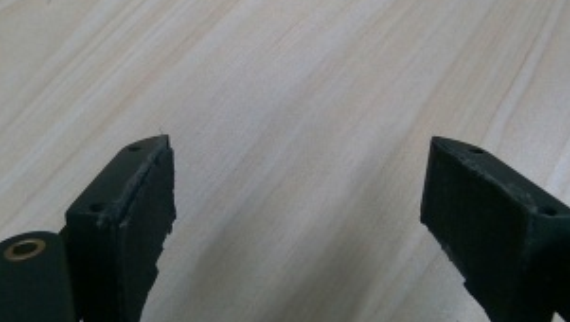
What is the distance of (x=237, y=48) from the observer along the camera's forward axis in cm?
15.5

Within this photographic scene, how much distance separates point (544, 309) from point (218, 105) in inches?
4.30

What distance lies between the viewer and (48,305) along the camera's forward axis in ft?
0.177

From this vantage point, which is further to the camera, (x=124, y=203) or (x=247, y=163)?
(x=247, y=163)

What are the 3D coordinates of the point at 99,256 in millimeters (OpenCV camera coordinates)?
(-30, 16, 66)

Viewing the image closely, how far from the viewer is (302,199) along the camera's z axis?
13.5 cm

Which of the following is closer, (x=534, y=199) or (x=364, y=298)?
(x=534, y=199)

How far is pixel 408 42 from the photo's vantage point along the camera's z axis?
15.9 cm

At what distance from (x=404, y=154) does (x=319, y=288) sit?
5.3cm

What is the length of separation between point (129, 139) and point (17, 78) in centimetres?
5.2

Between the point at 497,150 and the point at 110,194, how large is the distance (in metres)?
0.127

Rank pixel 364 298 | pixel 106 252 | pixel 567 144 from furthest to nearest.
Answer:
pixel 567 144
pixel 364 298
pixel 106 252

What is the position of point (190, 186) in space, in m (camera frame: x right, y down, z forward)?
(-0.031, 0.008, 0.135)

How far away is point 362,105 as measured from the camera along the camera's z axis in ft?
0.487

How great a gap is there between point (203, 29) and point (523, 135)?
12.3 cm

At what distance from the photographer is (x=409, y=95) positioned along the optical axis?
15.0 centimetres

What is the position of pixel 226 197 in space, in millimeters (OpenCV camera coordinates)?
(-19, 12, 134)

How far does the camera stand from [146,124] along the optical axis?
0.142m

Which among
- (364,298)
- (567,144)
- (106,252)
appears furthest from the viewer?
(567,144)

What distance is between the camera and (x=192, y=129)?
14.2 centimetres

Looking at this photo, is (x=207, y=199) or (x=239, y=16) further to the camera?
(x=239, y=16)

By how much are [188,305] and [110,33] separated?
0.106m

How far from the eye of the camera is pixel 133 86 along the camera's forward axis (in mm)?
147
